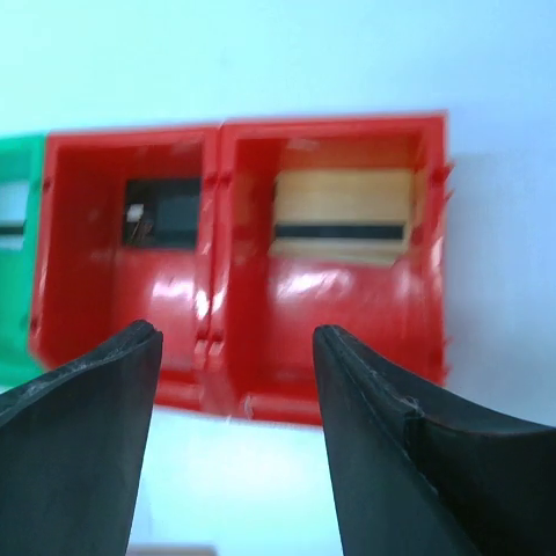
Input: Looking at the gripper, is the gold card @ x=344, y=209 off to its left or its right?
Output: right
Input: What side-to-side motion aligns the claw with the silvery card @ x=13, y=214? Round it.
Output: left 19cm
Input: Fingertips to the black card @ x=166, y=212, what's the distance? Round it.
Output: 21cm
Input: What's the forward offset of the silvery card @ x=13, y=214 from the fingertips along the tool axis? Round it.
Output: 20cm
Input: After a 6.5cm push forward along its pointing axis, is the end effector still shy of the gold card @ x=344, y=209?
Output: yes
